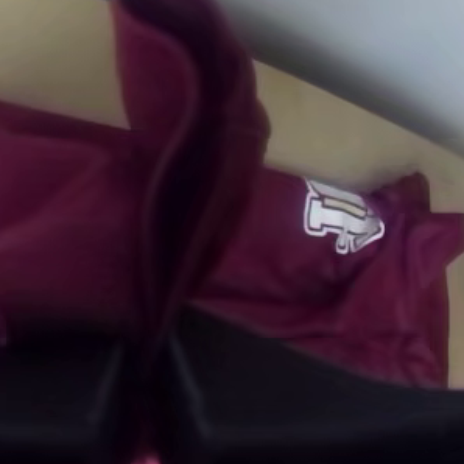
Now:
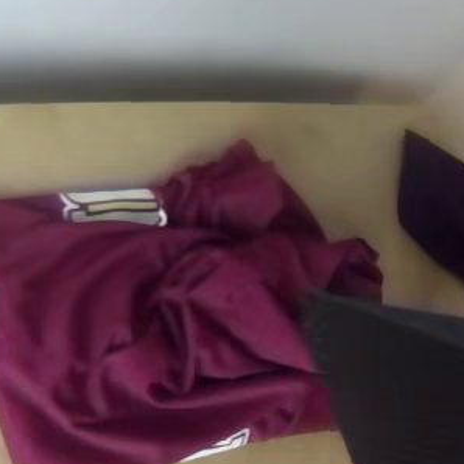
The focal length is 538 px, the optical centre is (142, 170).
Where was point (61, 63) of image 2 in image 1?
[267, 26]
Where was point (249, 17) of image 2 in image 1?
[429, 55]
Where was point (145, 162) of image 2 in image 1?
[354, 166]
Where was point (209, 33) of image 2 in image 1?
[393, 53]
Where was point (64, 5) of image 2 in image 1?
out of view
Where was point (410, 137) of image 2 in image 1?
out of view
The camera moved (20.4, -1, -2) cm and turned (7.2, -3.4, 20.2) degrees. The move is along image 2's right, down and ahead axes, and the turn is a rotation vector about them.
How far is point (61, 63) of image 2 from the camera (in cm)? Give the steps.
In image 1: (267, 26)
Lens distortion: too large to triangulate
Depth by eye ≈ 57.6 cm
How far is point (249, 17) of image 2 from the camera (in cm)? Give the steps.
In image 1: (429, 55)
Lens distortion: too large to triangulate
Depth by eye ≈ 60.7 cm
